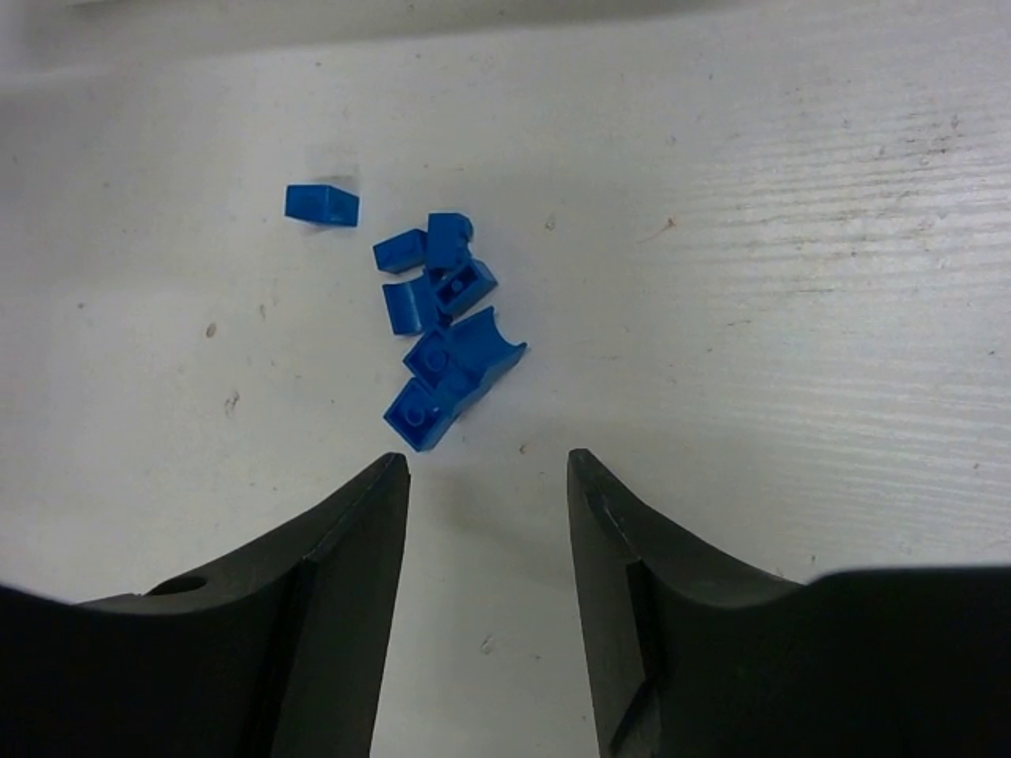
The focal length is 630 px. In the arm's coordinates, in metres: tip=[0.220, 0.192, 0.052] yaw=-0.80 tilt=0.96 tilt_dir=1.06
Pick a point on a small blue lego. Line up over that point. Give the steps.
Small blue lego: at (318, 204)
Going straight down, the gripper lands at: (533, 453)
Error right in the image ≈ -0.061 m
Error up in the image ≈ 0.075 m
Image right, in the arm's axes = (cos(yaw), sin(yaw)) = (cos(-0.80), sin(-0.80)) = (0.697, -0.717)
Image up, in the arm's axes = (-sin(yaw), cos(yaw)) = (0.717, 0.697)
Move = error right × image right + error up × image up = -0.061 × (0.697, -0.717) + 0.075 × (0.717, 0.697) = (0.011, 0.096) m
New position = tip + move = (0.220, 0.192) + (0.011, 0.096) = (0.231, 0.288) m
Distance to move = √(0.011² + 0.096²) = 0.097 m
Lined up already (within 0.02 m)? 0.097 ≥ 0.02, so no
